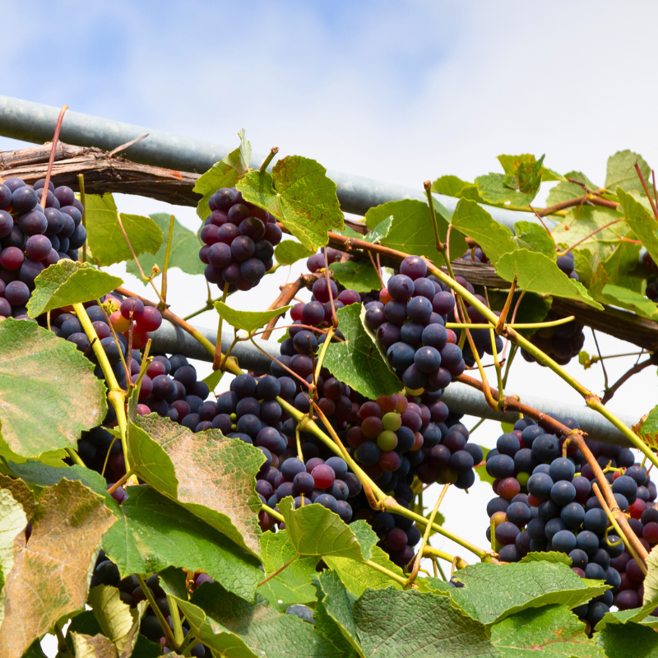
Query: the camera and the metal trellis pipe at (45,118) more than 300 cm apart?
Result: No.
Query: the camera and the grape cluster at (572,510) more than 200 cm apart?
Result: No.
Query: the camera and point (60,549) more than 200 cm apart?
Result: No.
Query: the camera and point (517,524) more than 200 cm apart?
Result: No.
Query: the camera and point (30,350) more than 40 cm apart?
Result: Yes.
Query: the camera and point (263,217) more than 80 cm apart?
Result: Yes.
